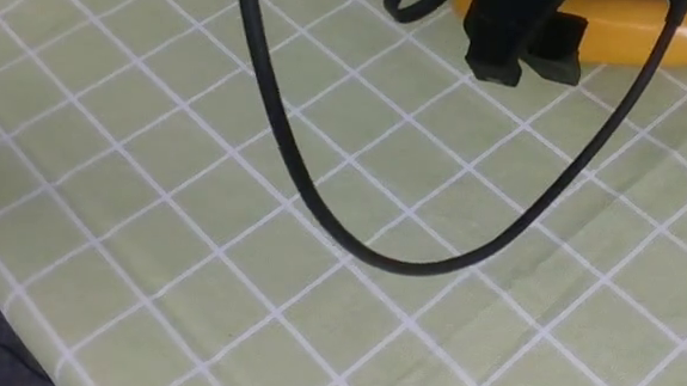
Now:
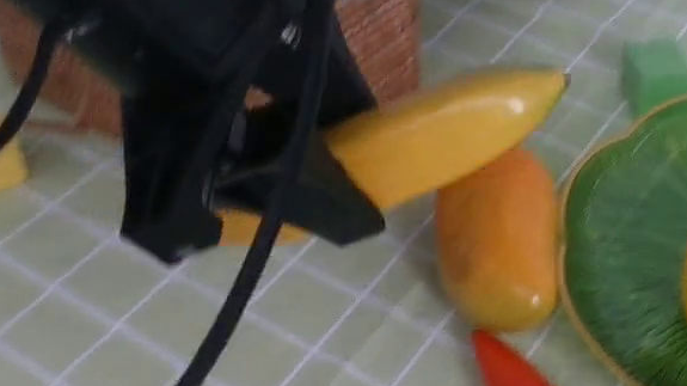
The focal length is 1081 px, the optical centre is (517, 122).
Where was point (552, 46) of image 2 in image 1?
out of view
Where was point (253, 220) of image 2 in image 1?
moved
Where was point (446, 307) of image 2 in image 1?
out of view
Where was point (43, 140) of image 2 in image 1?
out of view
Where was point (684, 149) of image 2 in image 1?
out of view
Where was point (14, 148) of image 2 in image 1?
out of view
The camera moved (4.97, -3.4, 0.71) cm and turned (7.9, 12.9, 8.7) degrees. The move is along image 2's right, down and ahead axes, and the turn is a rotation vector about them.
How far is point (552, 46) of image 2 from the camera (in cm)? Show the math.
Match in image 1: out of view, so can't triangulate
Estimated depth ≈ 75.7 cm
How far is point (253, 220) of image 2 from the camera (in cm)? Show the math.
Match in image 1: it moved, so can't triangulate
Estimated depth ≈ 36.0 cm
